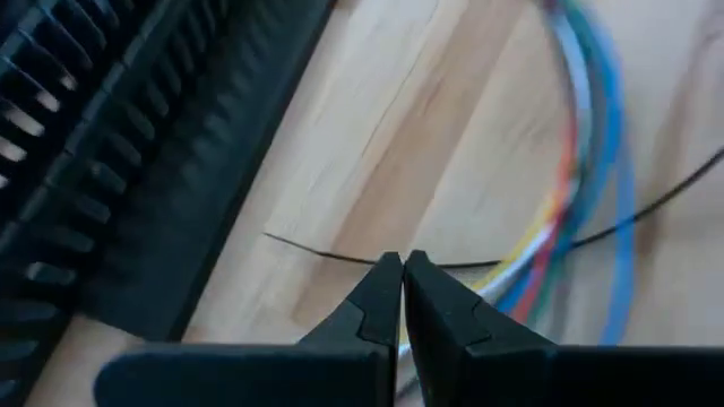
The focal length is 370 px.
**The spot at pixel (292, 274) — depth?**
approximately 15.3cm

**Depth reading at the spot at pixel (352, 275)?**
approximately 15.0cm

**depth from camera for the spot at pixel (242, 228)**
approximately 16.2cm

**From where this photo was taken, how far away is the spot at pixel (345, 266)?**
approximately 15.2cm

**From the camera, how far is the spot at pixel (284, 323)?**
approximately 14.5cm

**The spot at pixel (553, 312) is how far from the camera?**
approximately 13.7cm

